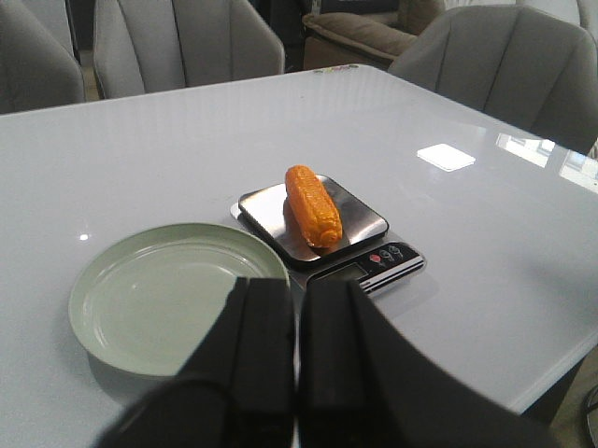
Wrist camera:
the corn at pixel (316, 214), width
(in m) approximately 0.044 m
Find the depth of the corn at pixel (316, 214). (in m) approximately 0.468 m
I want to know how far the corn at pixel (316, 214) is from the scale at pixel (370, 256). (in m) approximately 0.082 m
